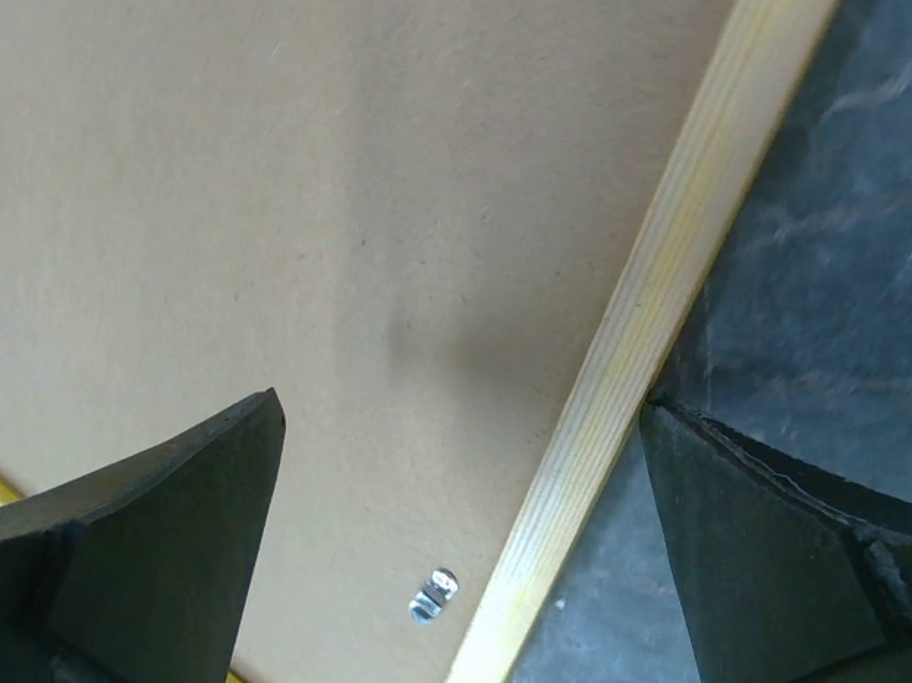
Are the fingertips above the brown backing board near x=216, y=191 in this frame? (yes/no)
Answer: no
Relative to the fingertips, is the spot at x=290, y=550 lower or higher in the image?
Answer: lower
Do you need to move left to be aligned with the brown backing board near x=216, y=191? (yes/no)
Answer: yes
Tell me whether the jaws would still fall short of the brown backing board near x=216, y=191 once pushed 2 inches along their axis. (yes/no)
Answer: yes
